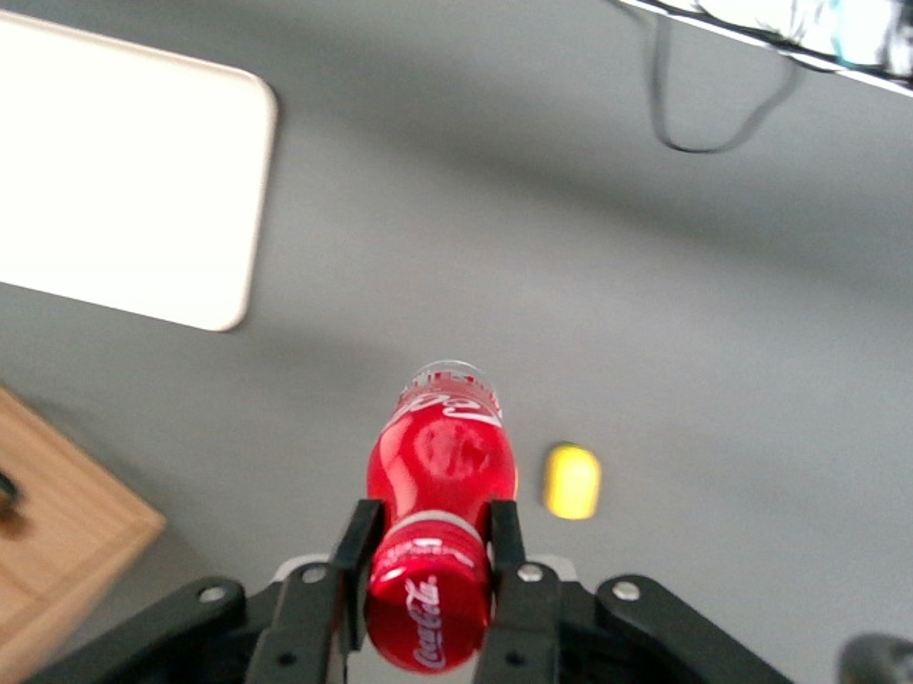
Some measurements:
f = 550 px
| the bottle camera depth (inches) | 5 |
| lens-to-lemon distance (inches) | 23 |
